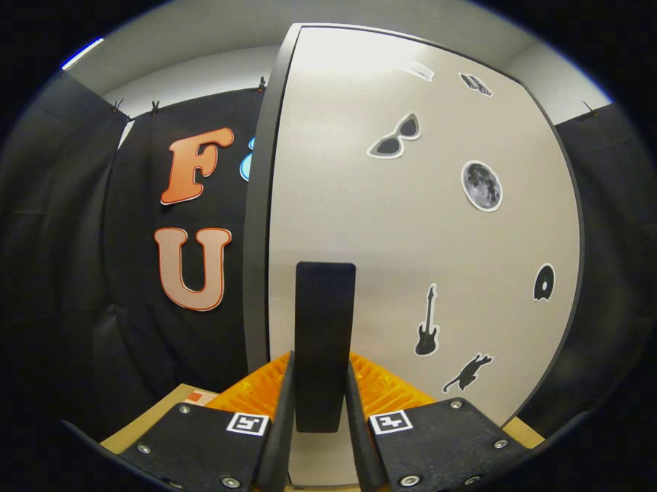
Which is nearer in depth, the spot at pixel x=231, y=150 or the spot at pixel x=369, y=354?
the spot at pixel x=369, y=354
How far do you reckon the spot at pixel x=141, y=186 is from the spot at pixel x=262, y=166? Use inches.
~37.0 inches
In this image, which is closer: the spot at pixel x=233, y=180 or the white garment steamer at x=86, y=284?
I don't see a white garment steamer.
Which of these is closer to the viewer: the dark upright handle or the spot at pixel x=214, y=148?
the dark upright handle
